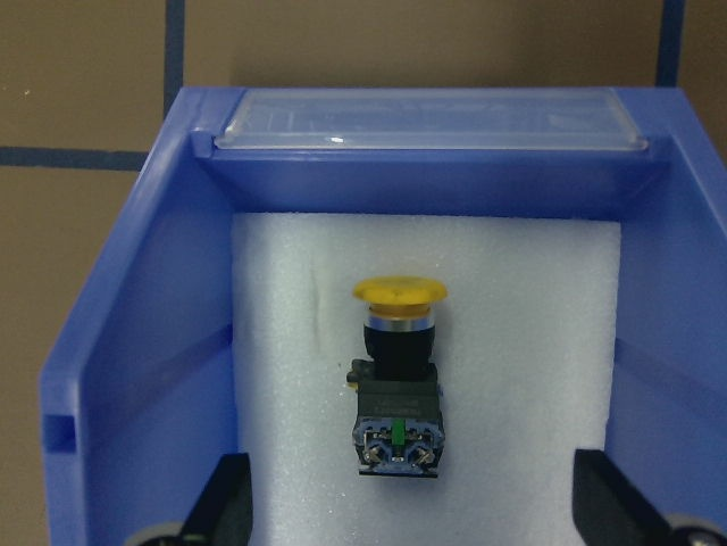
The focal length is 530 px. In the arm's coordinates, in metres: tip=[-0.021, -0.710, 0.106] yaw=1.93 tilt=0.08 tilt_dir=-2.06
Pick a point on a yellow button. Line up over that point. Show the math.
Yellow button: at (398, 375)
Spot straight below the gripper: (405, 411)
Error right in the image ≈ -0.003 m
Error up in the image ≈ 0.014 m
Image right, in the arm's axes = (cos(yaw), sin(yaw)) = (cos(1.93), sin(1.93)) = (-0.352, 0.936)
Image up, in the arm's axes = (-sin(yaw), cos(yaw)) = (-0.936, -0.352)
Move = error right × image right + error up × image up = -0.003 × (-0.352, 0.936) + 0.014 × (-0.936, -0.352) = (-0.012, -0.008) m
Target = tip + move = (-0.021, -0.710) + (-0.012, -0.008) = (-0.033, -0.718) m
Length of the move = √((-0.012)² + (-0.008)²) = 0.014 m
Lined up before moving (within 0.02 m)? 0.014 < 0.02, so yes
